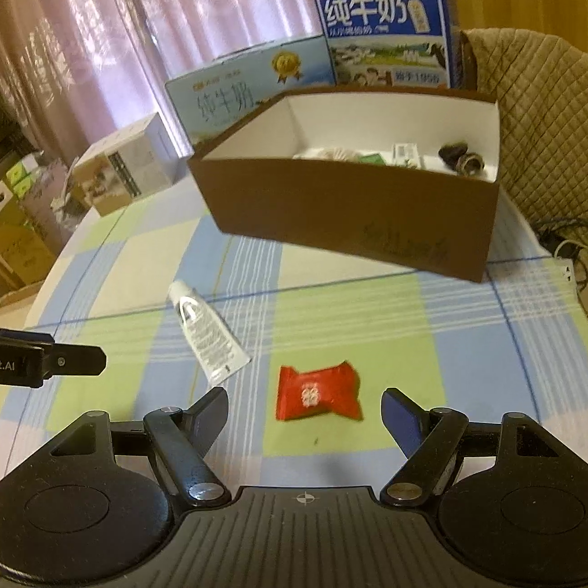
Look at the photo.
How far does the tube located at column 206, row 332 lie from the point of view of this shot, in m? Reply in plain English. Looking through the camera, the tube located at column 206, row 332 is about 0.334 metres away.
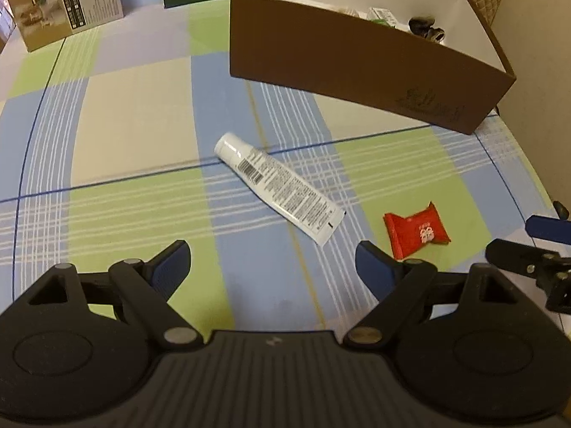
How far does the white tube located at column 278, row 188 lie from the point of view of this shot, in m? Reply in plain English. Looking through the camera, the white tube located at column 278, row 188 is about 0.298 metres away.
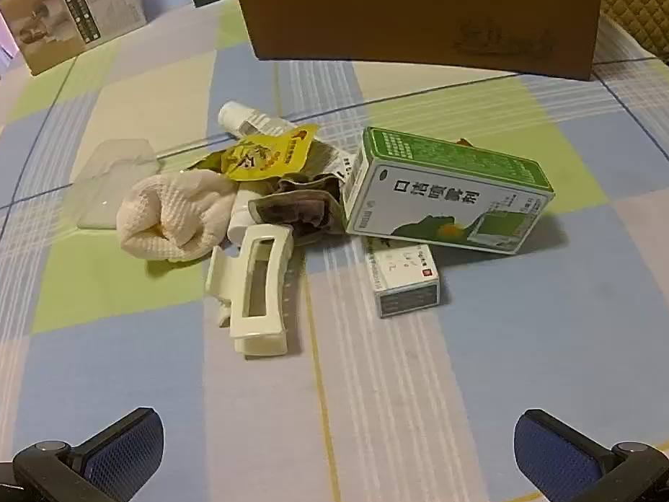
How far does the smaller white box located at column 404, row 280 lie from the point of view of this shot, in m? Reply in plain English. Looking through the camera, the smaller white box located at column 404, row 280 is about 0.300 metres away.
